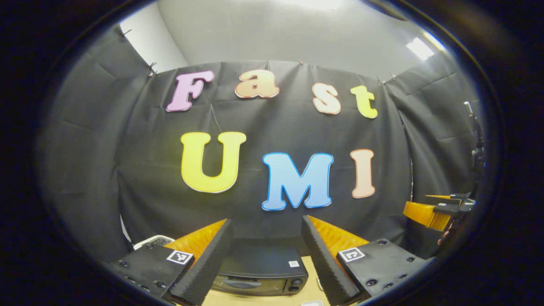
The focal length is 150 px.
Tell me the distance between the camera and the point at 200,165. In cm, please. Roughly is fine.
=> 66 centimeters
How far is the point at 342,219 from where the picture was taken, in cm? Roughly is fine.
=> 69 centimeters
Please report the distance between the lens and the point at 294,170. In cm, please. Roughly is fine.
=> 70 centimeters
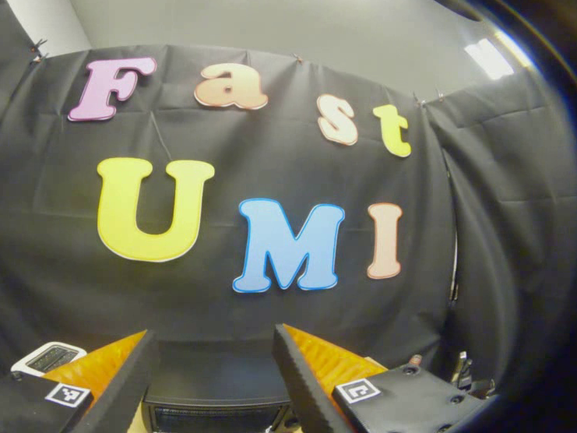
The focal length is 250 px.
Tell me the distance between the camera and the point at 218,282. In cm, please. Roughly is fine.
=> 66 centimeters
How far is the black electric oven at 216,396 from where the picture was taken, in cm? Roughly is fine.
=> 34 centimeters
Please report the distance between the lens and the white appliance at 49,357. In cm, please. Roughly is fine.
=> 28 centimeters
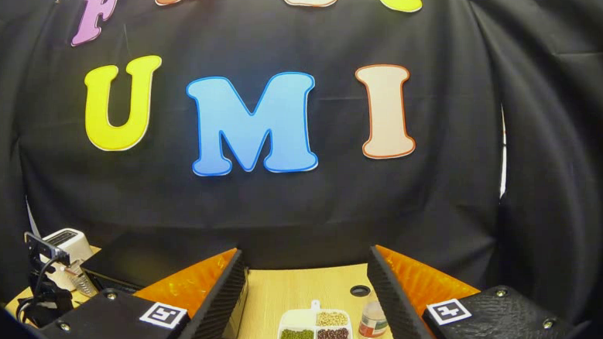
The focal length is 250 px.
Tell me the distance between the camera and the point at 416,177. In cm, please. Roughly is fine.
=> 66 centimeters
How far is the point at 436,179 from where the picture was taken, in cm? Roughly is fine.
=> 67 centimeters
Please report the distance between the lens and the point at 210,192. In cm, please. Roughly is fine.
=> 65 centimeters
